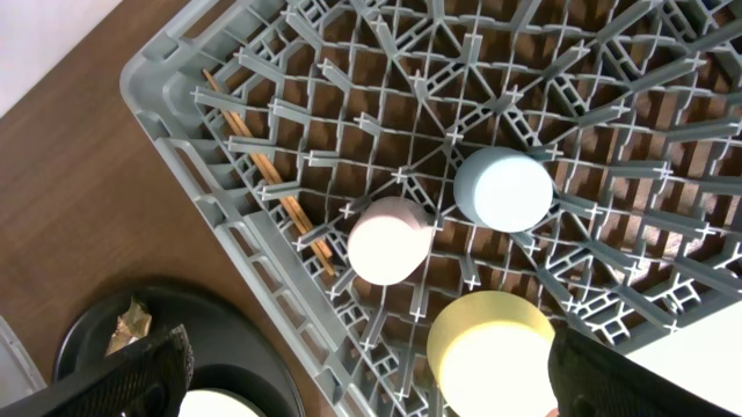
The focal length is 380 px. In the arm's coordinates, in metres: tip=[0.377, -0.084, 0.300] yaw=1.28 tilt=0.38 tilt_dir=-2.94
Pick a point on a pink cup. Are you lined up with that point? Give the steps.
Pink cup: pixel (388, 241)
Where the gripper would land: (418, 225)
Gap right in the picture ≈ -0.023 m
Gap up in the picture ≈ -0.012 m
Picture right, in the arm's axes = (cos(yaw), sin(yaw)) = (cos(1.28), sin(1.28)) = (0.287, 0.958)
Picture up, in the arm's axes = (-sin(yaw), cos(yaw)) = (-0.958, 0.287)
Move = gap right × picture right + gap up × picture up = -0.023 × (0.287, 0.958) + (-0.012) × (-0.958, 0.287) = (0.005, -0.025) m
Target = tip + move = (0.377, -0.084) + (0.005, -0.025) = (0.382, -0.109) m
Distance to move = √(0.005² + (-0.025)²) = 0.025 m
Lined up (within 0.02 m)? 0.025 ≥ 0.02, so no
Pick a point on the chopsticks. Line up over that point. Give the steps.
Chopsticks: pixel (273, 174)
Where the gripper would land: (418, 225)
Gap right in the picture ≈ -0.161 m
Gap up in the picture ≈ 0.039 m
Picture right, in the arm's axes = (cos(yaw), sin(yaw)) = (cos(1.28), sin(1.28)) = (0.287, 0.958)
Picture up, in the arm's axes = (-sin(yaw), cos(yaw)) = (-0.958, 0.287)
Move = gap right × picture right + gap up × picture up = -0.161 × (0.287, 0.958) + 0.039 × (-0.958, 0.287) = (-0.084, -0.143) m
Target = tip + move = (0.377, -0.084) + (-0.084, -0.143) = (0.293, -0.227) m
Distance to move = √((-0.084)² + (-0.143)²) = 0.166 m
Lined up to begin with (within 0.02 m)? 0.166 ≥ 0.02, so no
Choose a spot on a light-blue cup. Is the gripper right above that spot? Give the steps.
Light-blue cup: pixel (502, 189)
Where the gripper would land: (418, 225)
Gap right in the picture ≈ 0.062 m
Gap up in the picture ≈ 0.031 m
Picture right, in the arm's axes = (cos(yaw), sin(yaw)) = (cos(1.28), sin(1.28)) = (0.287, 0.958)
Picture up, in the arm's axes = (-sin(yaw), cos(yaw)) = (-0.958, 0.287)
Move = gap right × picture right + gap up × picture up = 0.062 × (0.287, 0.958) + 0.031 × (-0.958, 0.287) = (-0.012, 0.068) m
Target = tip + move = (0.377, -0.084) + (-0.012, 0.068) = (0.365, -0.016) m
Distance to move = √((-0.012)² + 0.068²) = 0.069 m
Lined up (within 0.02 m)? 0.069 ≥ 0.02, so no
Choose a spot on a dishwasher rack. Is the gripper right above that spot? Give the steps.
Dishwasher rack: pixel (174, 70)
Where the gripper would land: (418, 225)
Gap right in the picture ≈ -0.240 m
Gap up in the picture ≈ 0.141 m
Picture right, in the arm's axes = (cos(yaw), sin(yaw)) = (cos(1.28), sin(1.28)) = (0.287, 0.958)
Picture up, in the arm's axes = (-sin(yaw), cos(yaw)) = (-0.958, 0.287)
Move = gap right × picture right + gap up × picture up = -0.240 × (0.287, 0.958) + 0.141 × (-0.958, 0.287) = (-0.204, -0.189) m
Target = tip + move = (0.377, -0.084) + (-0.204, -0.189) = (0.173, -0.273) m
Distance to move = √((-0.204)² + (-0.189)²) = 0.278 m
Lined up (within 0.02 m)? 0.278 ≥ 0.02, so no
